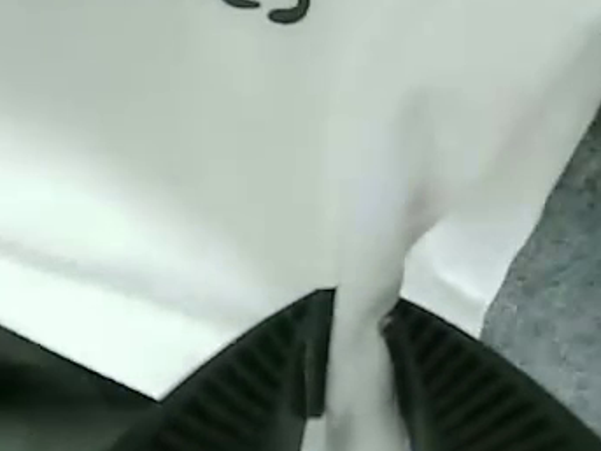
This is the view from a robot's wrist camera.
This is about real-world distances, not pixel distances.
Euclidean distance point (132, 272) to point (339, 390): 2.0in
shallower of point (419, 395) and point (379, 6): point (419, 395)
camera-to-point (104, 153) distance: 6.5in
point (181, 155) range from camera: 6.5in
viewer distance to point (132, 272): 6.8in
